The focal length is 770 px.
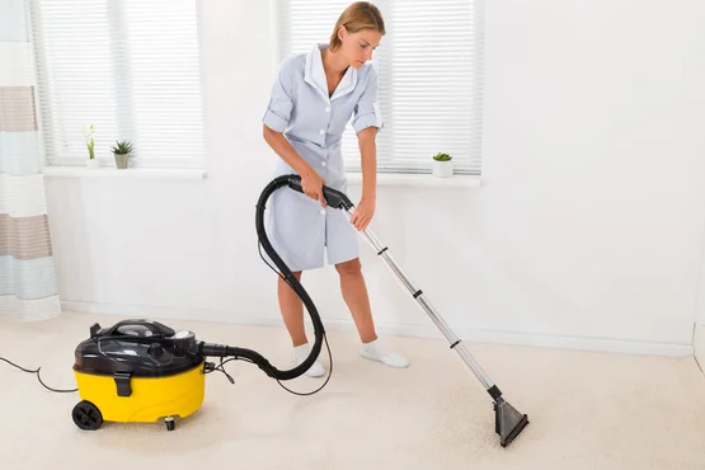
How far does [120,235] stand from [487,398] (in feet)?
5.66

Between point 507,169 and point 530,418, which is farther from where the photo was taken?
point 507,169

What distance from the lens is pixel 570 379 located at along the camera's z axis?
2.69m

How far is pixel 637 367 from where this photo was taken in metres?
2.77

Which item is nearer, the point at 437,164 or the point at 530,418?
the point at 530,418

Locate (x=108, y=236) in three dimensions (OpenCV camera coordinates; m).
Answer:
(-1.06, 0.01, 3.33)

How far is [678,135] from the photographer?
8.82ft

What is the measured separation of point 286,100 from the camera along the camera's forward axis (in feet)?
8.27

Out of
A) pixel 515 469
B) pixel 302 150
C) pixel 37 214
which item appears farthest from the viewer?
pixel 37 214

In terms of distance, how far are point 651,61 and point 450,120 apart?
0.73 m

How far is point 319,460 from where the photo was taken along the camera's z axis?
220 centimetres

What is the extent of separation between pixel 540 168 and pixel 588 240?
32 cm

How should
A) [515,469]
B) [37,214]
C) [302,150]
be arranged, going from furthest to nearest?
[37,214] → [302,150] → [515,469]

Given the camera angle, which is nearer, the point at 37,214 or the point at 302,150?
the point at 302,150

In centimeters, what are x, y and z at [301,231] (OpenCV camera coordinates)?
(-18, -1, 267)

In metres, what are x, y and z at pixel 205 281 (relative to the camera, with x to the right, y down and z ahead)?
(-0.63, 0.20, 3.28)

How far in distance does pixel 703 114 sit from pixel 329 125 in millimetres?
1277

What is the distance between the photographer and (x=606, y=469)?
213 cm

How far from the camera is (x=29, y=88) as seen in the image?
3092 millimetres

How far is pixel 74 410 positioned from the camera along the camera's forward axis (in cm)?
235

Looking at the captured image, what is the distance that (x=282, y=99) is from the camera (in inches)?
99.2

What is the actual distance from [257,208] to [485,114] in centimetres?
93

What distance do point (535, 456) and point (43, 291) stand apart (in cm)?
215
